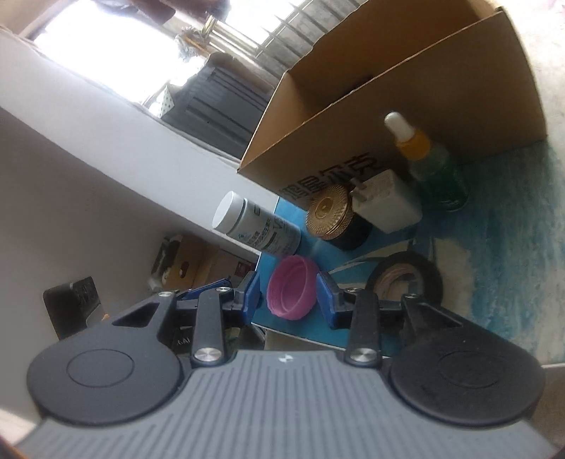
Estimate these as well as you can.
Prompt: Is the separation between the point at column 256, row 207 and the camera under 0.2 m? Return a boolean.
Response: false

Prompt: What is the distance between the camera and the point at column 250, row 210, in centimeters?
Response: 31.4 cm

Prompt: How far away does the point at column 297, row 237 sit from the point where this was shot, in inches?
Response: 13.7 in

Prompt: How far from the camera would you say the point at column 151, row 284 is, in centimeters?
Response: 109.0 cm

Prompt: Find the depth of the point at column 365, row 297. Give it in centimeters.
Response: 9.0 cm

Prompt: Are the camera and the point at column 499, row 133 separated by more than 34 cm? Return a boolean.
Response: false

